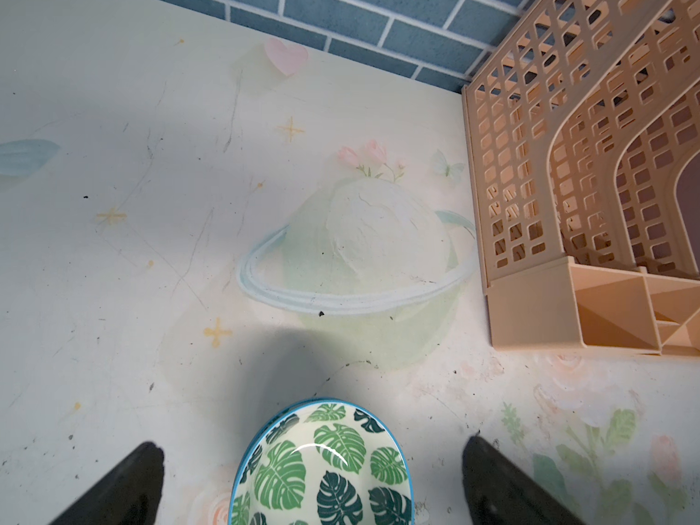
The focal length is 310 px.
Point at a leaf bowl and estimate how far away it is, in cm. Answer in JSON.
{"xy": [322, 470], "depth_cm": 24.1}
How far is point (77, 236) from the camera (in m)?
0.263
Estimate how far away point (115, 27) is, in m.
0.321
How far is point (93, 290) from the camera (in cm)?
25.5
